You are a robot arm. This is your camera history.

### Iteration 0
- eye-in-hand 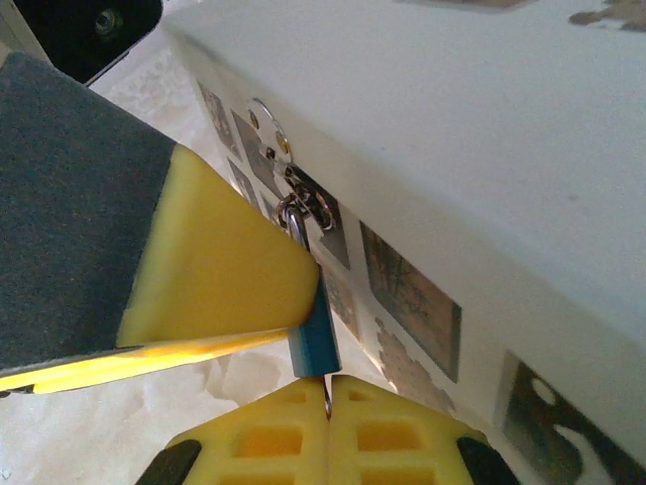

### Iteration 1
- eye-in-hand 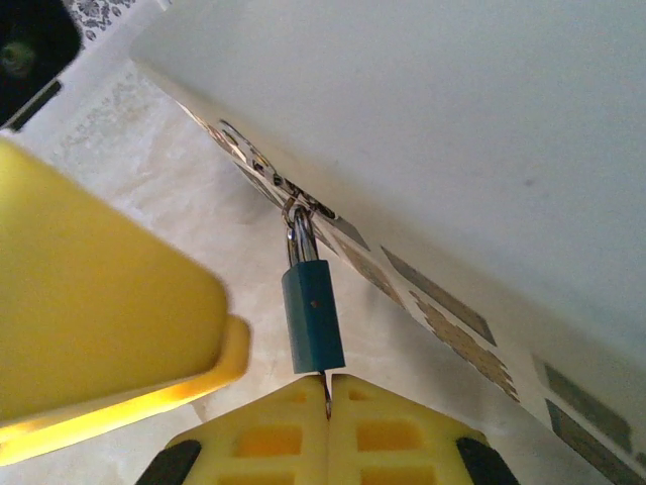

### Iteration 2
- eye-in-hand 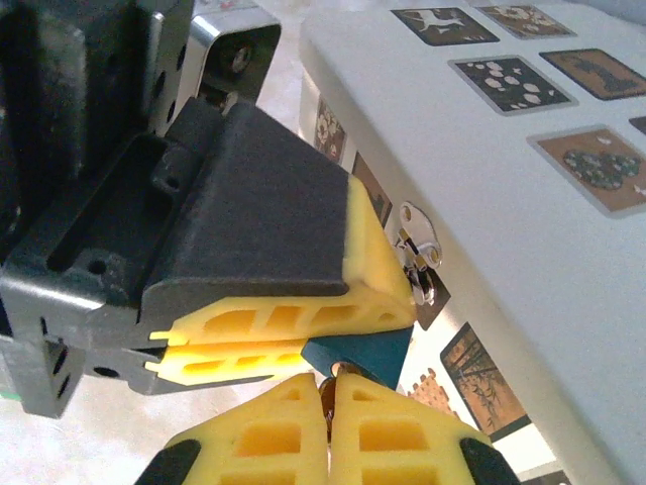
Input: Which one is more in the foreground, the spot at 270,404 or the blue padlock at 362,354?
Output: It's the spot at 270,404.
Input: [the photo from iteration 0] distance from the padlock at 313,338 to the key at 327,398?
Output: Estimated: 13 millimeters.
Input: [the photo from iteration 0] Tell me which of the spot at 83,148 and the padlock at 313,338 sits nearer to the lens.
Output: The spot at 83,148, I think.
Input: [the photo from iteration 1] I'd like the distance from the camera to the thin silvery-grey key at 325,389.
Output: Depth: 83 millimeters.
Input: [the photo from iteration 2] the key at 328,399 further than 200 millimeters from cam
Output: Nope
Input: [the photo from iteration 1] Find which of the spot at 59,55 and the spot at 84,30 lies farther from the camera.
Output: The spot at 84,30, by depth.
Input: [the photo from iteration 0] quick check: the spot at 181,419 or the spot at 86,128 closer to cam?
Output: The spot at 86,128, it seems.
